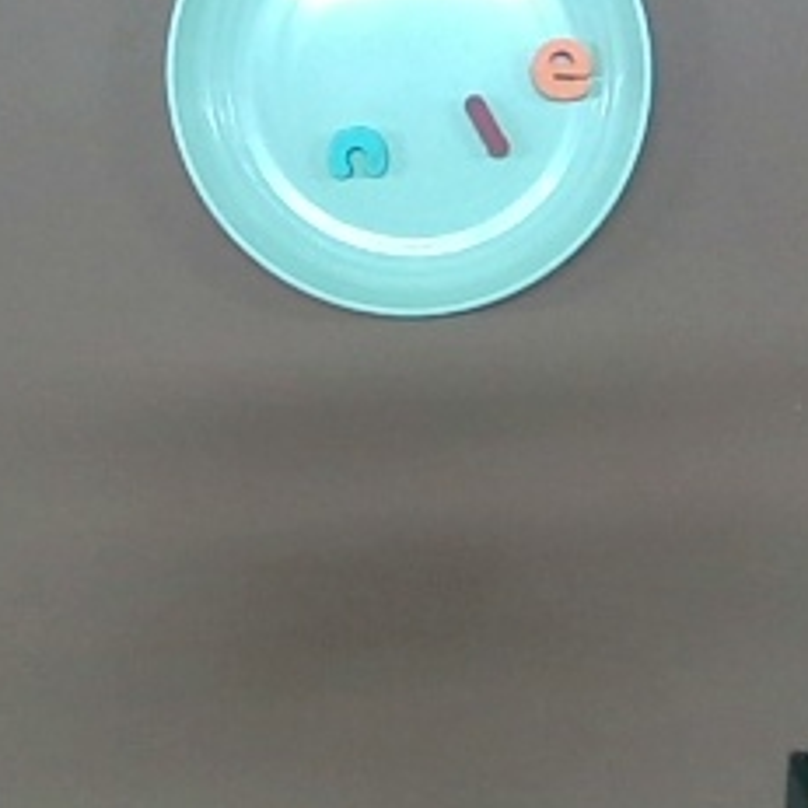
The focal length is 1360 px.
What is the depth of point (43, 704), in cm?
61.7
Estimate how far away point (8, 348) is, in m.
0.594
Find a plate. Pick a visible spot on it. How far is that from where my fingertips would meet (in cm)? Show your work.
Where the fingertips would meet: pixel (390, 783), depth ≈ 16.4 cm
Plate: pixel (369, 124), depth ≈ 57.4 cm
Ahead = object depth − fingertip depth = 57.4 − 16.4 = 41.0 cm
Right of the fingertips ≈ -3.5 cm
Down from the fingertips ≈ -12.4 cm
Straight-line distance = √(ahead² + right² + down²) = √(41.0² + (-3.5)² + (-12.4)²) = 43.0 cm
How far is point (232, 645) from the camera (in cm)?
61.3
